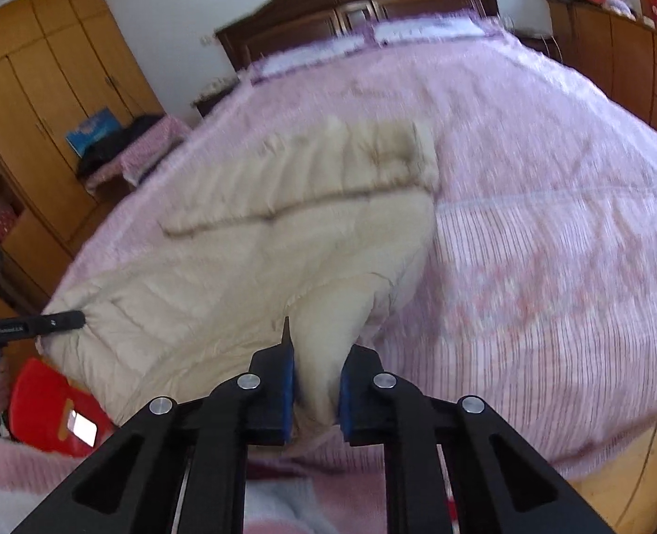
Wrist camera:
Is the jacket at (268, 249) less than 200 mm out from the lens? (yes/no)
no
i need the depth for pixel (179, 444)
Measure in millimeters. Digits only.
60
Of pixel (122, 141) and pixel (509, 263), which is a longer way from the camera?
pixel (122, 141)
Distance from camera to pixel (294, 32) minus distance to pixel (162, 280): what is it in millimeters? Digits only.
1141
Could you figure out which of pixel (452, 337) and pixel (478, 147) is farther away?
pixel (478, 147)
